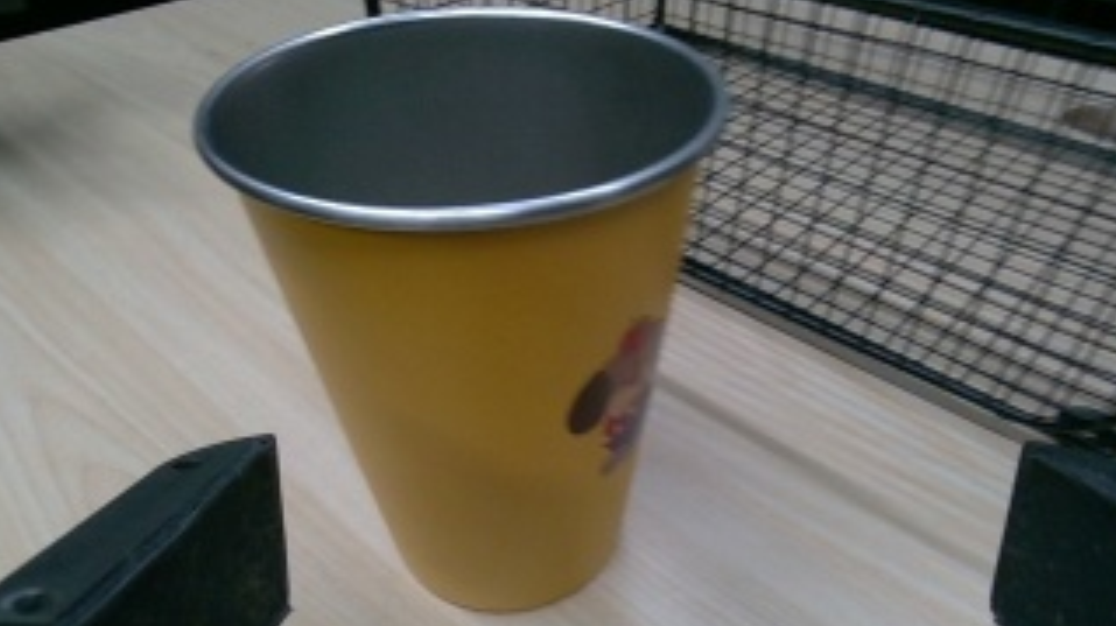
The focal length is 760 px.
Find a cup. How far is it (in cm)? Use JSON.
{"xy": [477, 319], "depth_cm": 11.1}
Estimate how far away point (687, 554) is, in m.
0.193
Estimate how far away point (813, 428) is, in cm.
22.6
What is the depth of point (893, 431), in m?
0.224
